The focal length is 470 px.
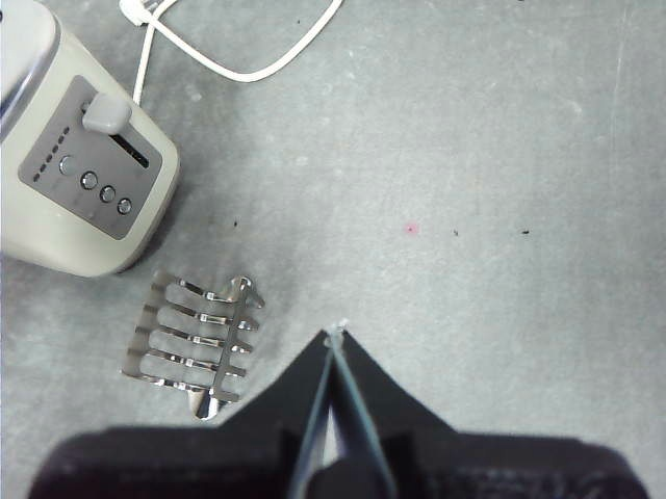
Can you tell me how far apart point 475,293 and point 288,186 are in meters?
0.190

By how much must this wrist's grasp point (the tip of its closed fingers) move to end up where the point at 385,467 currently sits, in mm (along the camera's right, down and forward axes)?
(7, 7, -63)

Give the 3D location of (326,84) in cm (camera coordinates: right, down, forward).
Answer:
(-1.5, -16.2, 46.5)

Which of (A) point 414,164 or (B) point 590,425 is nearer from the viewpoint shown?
(B) point 590,425

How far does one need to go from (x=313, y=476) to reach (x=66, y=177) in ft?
0.997

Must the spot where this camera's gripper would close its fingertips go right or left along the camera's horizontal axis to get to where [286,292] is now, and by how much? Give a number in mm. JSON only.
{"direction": "left", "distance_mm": 45}

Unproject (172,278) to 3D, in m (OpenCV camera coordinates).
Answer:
(-0.129, 0.023, 0.359)

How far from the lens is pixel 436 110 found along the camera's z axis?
427 mm

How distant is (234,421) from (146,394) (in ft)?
1.120

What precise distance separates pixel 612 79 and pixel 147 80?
1.510ft

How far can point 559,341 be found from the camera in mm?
334

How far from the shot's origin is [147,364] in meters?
0.388

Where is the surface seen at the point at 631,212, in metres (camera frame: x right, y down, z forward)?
(0.219, -0.027, 0.357)

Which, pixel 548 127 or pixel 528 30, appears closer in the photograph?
pixel 548 127

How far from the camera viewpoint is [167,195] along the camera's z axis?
41.6 cm

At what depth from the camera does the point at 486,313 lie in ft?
1.150

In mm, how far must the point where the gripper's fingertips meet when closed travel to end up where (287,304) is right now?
257

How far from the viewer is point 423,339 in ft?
1.160

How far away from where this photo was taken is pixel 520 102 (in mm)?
412

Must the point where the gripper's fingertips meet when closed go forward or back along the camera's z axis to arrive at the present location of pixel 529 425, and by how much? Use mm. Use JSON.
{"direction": "forward", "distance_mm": 184}

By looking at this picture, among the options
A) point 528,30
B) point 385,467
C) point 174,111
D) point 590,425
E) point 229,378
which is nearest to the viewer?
point 385,467

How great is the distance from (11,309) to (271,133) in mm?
291

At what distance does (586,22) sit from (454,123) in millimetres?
156

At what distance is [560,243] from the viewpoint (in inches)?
14.13

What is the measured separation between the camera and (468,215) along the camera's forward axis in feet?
1.255

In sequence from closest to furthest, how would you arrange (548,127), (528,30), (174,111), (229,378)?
1. (229,378)
2. (548,127)
3. (528,30)
4. (174,111)

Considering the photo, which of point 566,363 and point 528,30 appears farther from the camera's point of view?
point 528,30
